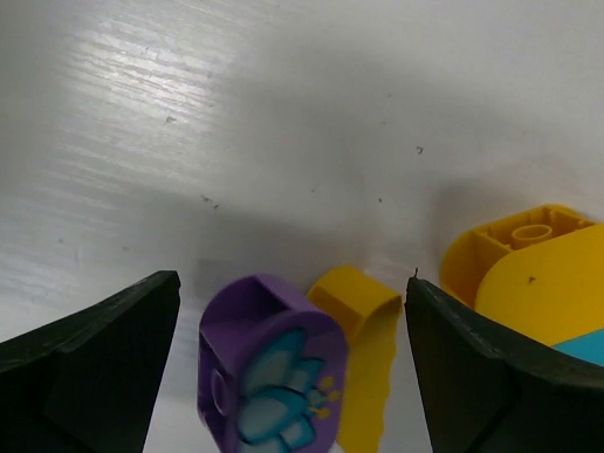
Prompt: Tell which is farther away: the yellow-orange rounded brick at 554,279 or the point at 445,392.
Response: The yellow-orange rounded brick at 554,279

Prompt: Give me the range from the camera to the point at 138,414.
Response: 0.12 metres

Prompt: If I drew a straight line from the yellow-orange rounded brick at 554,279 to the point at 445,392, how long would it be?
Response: 0.07 metres

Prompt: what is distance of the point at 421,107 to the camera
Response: 0.16 metres

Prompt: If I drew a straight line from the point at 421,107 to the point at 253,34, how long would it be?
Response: 0.06 metres

